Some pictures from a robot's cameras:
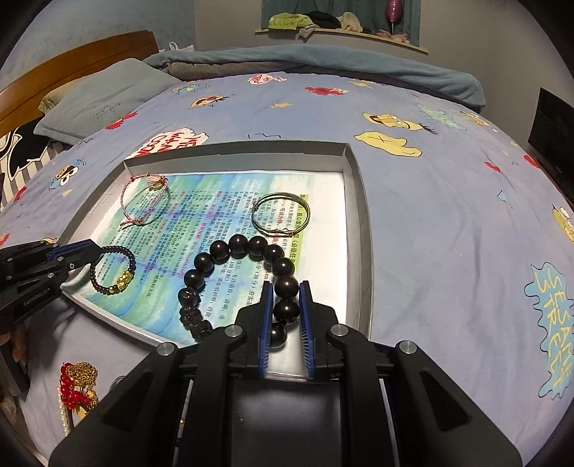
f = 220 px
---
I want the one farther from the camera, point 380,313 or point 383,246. Point 383,246.
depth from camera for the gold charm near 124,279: ~14.7 cm.
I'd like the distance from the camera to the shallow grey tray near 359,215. ~14.3 cm.
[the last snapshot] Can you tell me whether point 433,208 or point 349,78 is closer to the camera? Point 433,208.
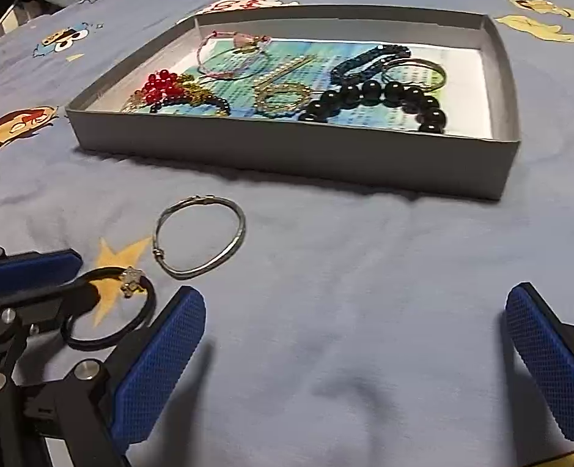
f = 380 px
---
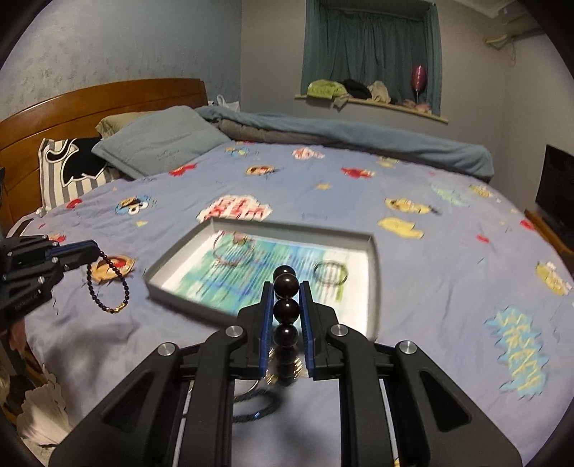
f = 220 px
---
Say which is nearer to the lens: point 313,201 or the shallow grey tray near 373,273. The shallow grey tray near 373,273.
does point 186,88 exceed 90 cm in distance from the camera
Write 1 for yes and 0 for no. 1
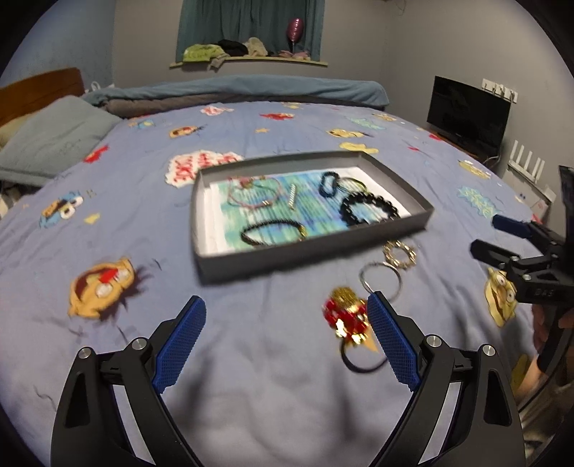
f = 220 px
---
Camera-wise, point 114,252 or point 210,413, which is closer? Point 210,413.
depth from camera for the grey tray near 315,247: ~21.1 cm.
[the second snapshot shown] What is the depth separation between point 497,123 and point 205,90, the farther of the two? ~9.0 cm.
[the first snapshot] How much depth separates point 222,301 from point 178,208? ~6.7 cm.
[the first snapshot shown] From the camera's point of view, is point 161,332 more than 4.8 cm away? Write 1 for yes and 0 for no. 1
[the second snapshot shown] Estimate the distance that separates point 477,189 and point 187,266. ~13.8 cm.
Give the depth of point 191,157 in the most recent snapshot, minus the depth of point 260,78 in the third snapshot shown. -158.0 cm.
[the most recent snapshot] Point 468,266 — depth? ~21.0 cm.
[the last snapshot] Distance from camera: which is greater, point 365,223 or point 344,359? Point 365,223.
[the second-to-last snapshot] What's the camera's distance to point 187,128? ~100.3 cm.
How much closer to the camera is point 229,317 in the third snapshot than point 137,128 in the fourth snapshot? 39.8 cm.
